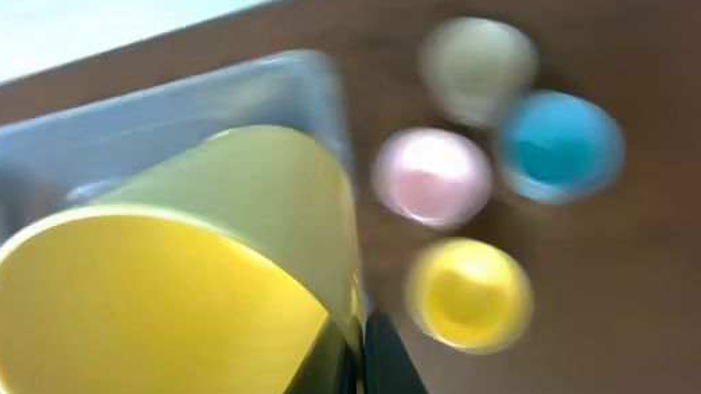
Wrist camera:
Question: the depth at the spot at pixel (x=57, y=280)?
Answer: 11 centimetres.

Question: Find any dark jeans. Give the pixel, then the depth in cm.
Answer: This photo doesn't show any dark jeans.

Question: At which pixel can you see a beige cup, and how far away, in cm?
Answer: (x=478, y=66), 38 centimetres

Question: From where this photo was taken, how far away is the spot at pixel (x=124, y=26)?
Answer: 52 centimetres.

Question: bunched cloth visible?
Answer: No.

